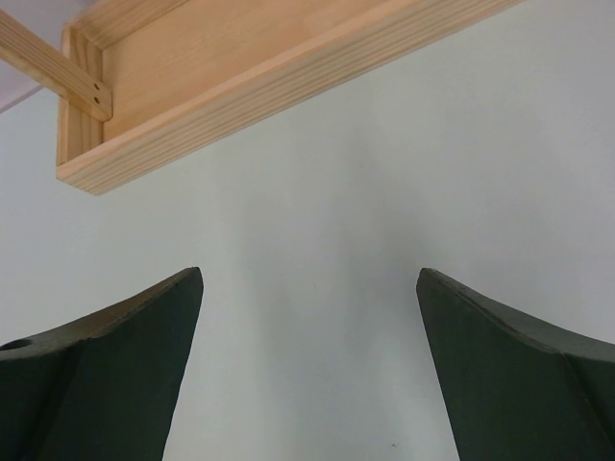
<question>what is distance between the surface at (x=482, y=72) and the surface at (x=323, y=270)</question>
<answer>roughly 8.4 in</answer>
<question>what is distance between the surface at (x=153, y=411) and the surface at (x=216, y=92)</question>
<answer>roughly 11.9 in</answer>
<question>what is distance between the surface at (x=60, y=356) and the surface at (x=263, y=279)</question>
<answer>roughly 10.3 in</answer>
